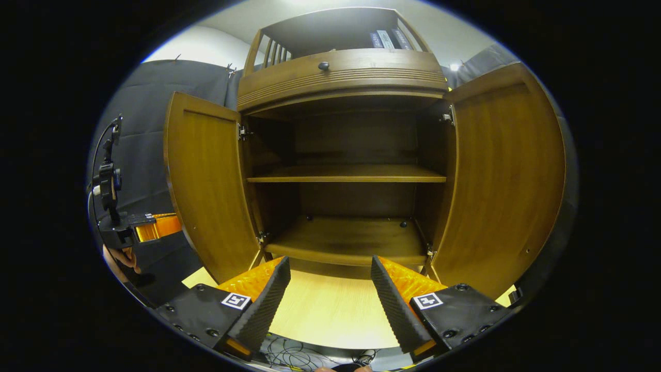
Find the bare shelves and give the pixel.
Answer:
(346,173)

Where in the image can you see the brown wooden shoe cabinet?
(341, 77)

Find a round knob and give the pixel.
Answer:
(324,65)

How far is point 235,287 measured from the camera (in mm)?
83

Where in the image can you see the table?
(330, 310)
